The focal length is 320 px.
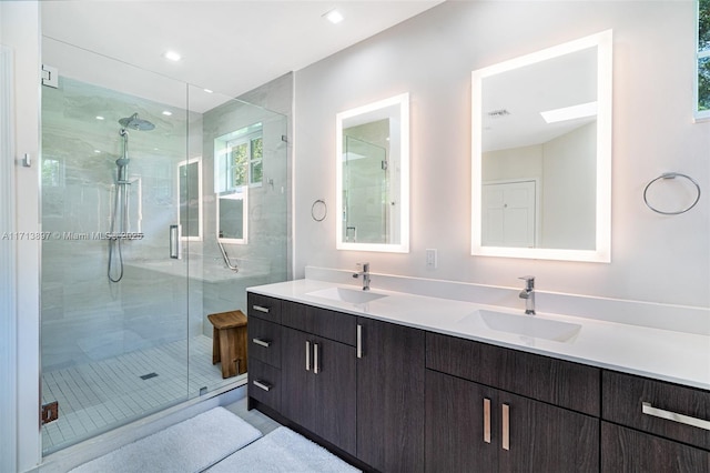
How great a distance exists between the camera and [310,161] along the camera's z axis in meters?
2.72

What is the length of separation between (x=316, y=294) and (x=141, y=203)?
6.08 ft

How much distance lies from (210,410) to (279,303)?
1.00 m

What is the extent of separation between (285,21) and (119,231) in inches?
84.4

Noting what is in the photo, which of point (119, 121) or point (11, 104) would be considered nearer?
point (11, 104)

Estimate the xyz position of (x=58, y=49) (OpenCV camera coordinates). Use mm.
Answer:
(-1842, -1160, 1995)

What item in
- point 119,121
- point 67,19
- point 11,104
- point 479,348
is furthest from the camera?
point 119,121

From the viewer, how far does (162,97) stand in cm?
283

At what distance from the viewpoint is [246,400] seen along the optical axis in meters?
2.37

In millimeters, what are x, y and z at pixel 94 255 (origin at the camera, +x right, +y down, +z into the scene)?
(-2143, 160, 2648)

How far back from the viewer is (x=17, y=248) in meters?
1.58

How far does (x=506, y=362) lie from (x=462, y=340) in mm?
172

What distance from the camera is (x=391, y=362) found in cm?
150

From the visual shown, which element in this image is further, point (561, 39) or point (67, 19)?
point (67, 19)

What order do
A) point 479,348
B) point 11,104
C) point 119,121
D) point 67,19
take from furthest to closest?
point 119,121 → point 67,19 → point 11,104 → point 479,348

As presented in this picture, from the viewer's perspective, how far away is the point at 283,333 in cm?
197

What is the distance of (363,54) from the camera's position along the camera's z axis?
92.4 inches

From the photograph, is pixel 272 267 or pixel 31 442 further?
pixel 272 267

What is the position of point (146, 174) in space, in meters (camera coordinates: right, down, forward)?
(-1.85, -0.55, 2.87)

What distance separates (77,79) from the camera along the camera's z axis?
7.52 feet

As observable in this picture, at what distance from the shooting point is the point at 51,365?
228 cm

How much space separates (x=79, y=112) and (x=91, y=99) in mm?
143

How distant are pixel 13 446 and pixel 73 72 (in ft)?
7.40
